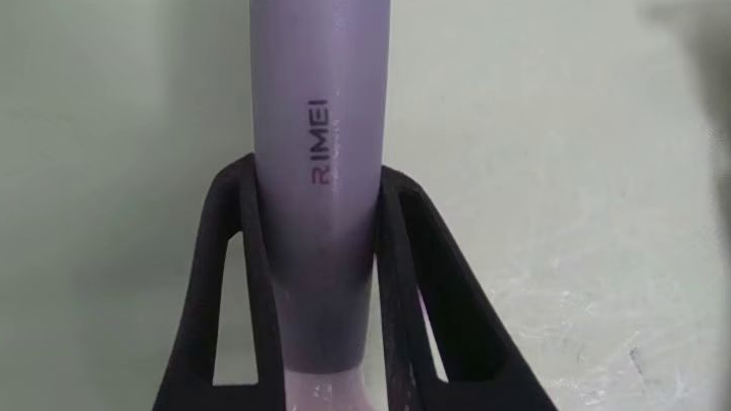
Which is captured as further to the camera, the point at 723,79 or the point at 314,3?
the point at 723,79

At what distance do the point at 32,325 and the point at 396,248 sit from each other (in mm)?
90

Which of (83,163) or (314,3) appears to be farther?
(83,163)

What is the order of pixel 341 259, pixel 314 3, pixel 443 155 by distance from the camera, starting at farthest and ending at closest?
pixel 443 155, pixel 341 259, pixel 314 3

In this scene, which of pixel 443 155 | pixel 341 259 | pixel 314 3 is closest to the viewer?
pixel 314 3

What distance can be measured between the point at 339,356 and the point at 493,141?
0.063 metres

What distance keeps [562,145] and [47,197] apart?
4.88 inches

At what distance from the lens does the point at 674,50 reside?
0.558 ft

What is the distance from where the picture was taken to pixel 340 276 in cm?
14.2

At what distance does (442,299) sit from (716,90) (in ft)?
0.318

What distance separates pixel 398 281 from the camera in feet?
0.384

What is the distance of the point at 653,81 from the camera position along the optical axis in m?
0.170

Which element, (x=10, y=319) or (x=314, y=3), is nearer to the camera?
(x=314, y=3)

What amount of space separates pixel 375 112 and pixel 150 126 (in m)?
0.055

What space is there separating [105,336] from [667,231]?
5.46 inches

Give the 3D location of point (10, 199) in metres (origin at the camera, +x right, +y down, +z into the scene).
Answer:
(-0.084, -0.001, 0.145)

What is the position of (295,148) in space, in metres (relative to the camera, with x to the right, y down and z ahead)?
(-0.014, -0.011, 0.130)

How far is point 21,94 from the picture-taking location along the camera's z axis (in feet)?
0.472

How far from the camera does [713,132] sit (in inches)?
6.81

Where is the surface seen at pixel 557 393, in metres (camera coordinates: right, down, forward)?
(0.046, 0.046, 0.170)

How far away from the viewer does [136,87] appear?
0.487 feet

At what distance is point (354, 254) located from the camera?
14.1cm

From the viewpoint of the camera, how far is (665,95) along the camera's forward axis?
170 millimetres
